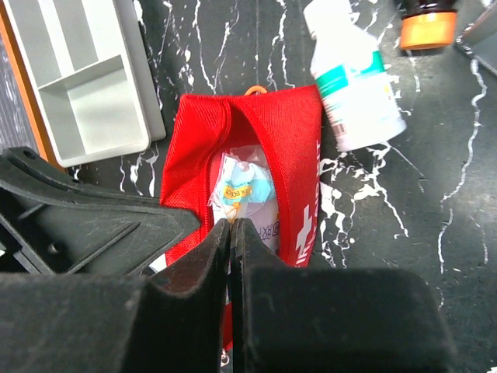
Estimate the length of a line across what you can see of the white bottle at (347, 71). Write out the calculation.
Physical size ≈ 4.1 cm
Edges: (317, 82), (381, 59)
Size in the image = √((381 - 317)² + (82 - 59)²) = 68 px
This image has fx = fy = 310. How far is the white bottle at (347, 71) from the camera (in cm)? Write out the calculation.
Depth = focal length · physical size / size in the image = 310 · 4.1 / 68 = 18.7 cm
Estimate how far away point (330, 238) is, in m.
0.271
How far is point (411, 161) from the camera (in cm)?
22.7
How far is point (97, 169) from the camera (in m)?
0.374
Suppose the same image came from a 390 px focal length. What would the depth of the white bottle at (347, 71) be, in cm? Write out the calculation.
Depth = focal length · physical size / size in the image = 390 · 4.1 / 68 = 23.5 cm
